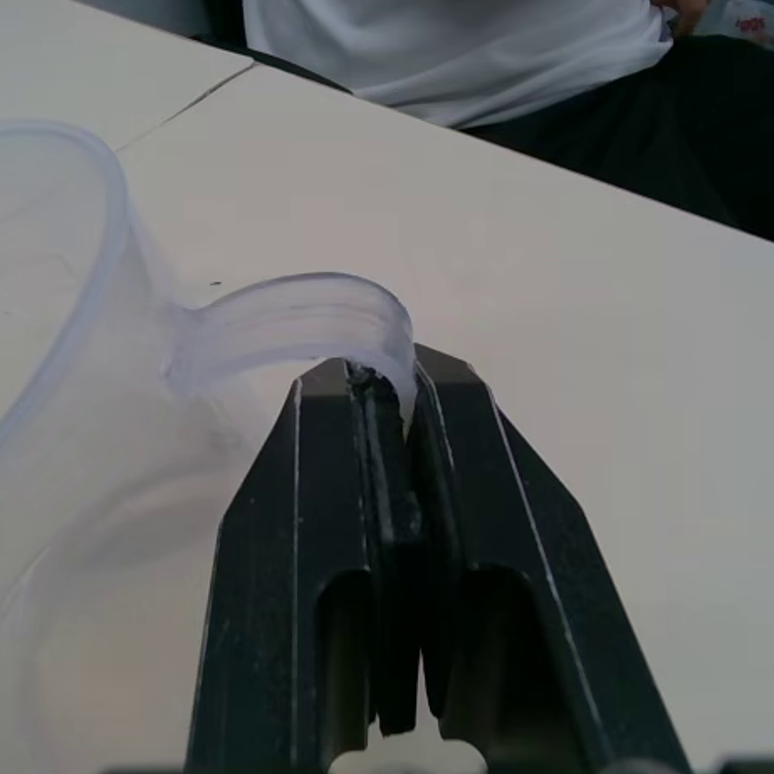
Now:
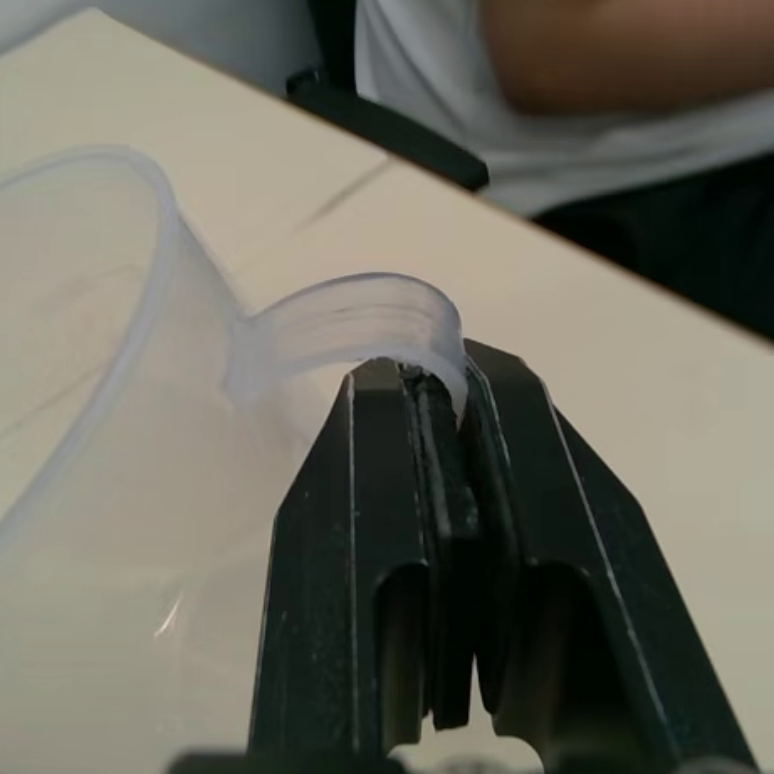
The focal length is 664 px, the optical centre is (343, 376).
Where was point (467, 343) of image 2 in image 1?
on the gripper
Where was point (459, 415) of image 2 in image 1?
on the gripper
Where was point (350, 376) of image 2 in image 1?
on the gripper
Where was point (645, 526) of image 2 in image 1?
on the gripper
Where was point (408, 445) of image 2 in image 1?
on the gripper
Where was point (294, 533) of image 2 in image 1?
on the gripper
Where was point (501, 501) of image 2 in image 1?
on the gripper
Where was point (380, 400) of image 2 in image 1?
on the gripper
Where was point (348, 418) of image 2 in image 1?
on the gripper
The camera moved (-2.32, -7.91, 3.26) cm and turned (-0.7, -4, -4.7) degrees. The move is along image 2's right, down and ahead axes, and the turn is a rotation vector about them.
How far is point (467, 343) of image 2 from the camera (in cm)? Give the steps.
In image 1: it moves with the camera, so can't triangulate
Depth by eye ≈ 7.9 cm
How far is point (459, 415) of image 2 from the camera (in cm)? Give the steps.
In image 1: it moves with the camera, so can't triangulate
Depth by eye ≈ 7.2 cm
